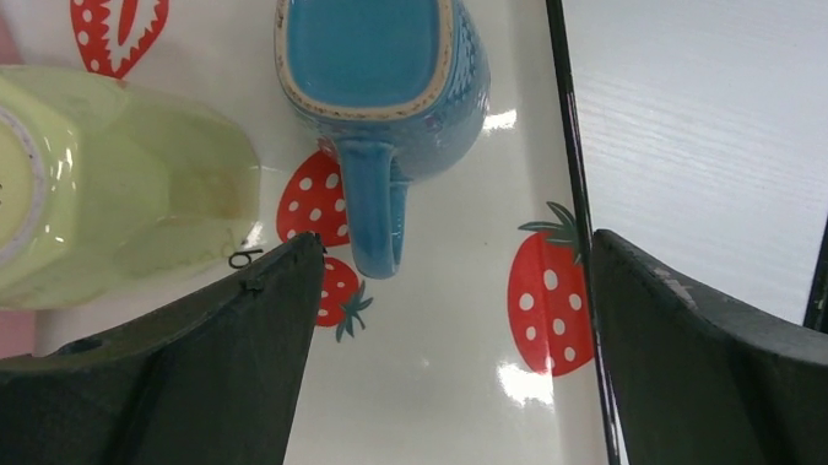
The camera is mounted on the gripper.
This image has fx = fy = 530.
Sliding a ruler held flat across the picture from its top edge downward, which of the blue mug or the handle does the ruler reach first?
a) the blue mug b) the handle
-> a
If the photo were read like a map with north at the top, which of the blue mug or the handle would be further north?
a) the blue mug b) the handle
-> a
